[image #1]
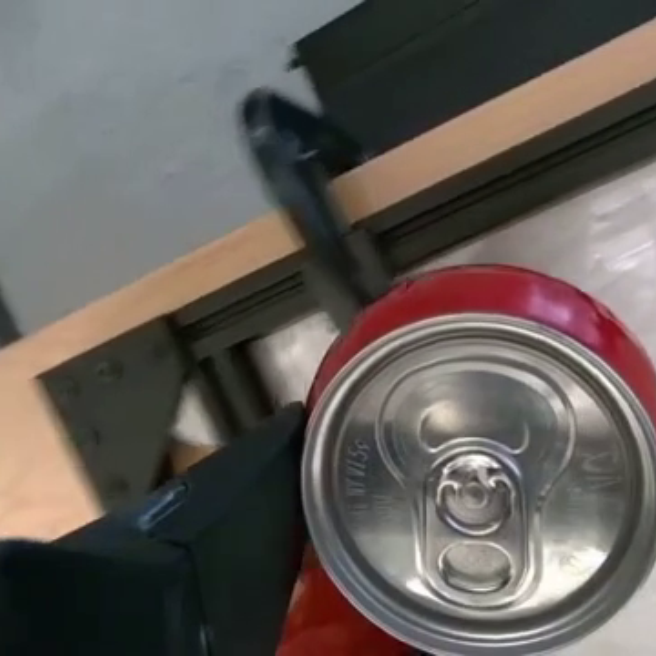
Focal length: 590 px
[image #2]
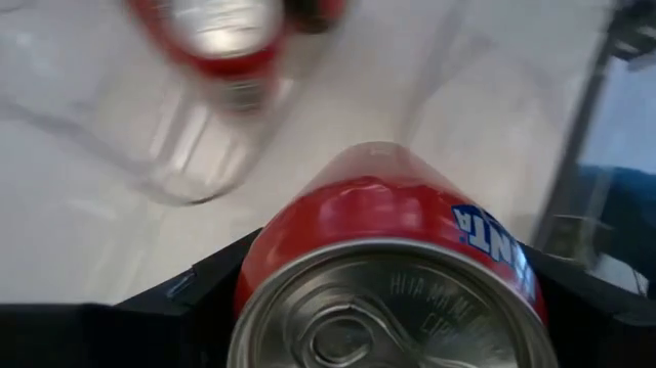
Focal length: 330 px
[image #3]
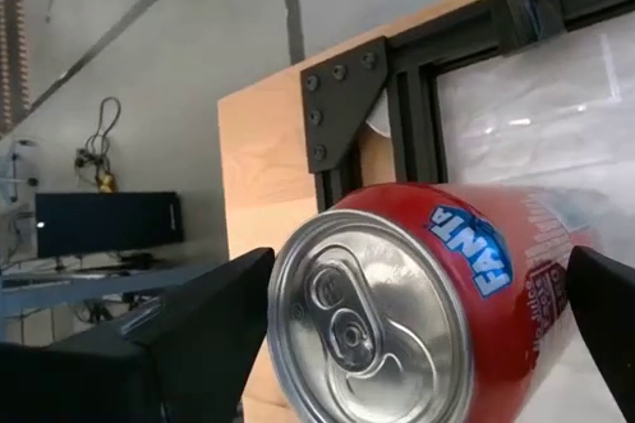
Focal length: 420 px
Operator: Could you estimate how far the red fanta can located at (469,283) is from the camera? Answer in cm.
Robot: 8.1 cm
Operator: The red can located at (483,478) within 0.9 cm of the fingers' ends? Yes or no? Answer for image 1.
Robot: no
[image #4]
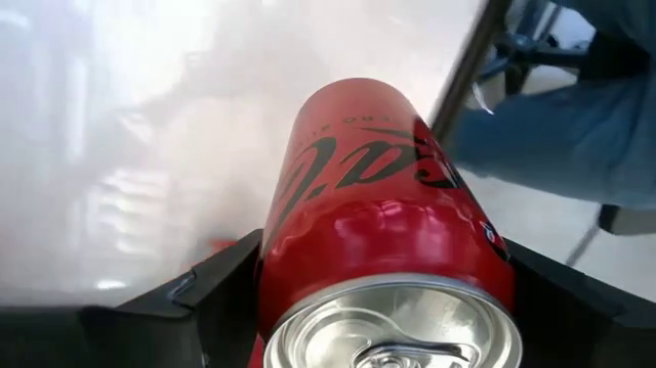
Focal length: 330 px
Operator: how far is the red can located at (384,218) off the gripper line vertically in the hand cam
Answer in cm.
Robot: 2.7 cm up
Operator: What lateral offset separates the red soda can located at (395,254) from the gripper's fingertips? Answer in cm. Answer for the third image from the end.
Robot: 0.2 cm to the right
